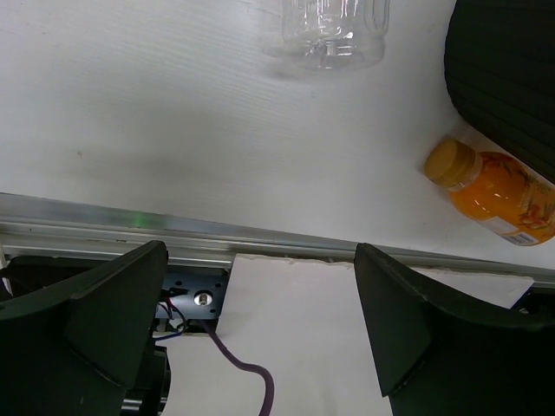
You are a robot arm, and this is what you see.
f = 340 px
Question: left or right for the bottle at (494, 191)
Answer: Right.

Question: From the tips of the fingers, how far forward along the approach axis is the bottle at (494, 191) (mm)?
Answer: Approx. 110 mm.

